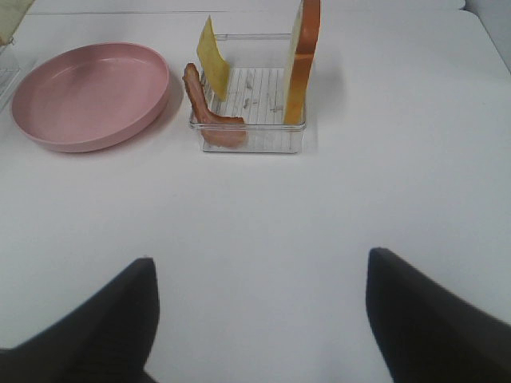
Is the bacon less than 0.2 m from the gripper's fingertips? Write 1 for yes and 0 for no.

0

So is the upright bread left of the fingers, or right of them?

Right

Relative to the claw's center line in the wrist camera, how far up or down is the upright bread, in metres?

Up 0.042 m

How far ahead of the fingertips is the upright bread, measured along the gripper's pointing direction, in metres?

Roughly 0.343 m

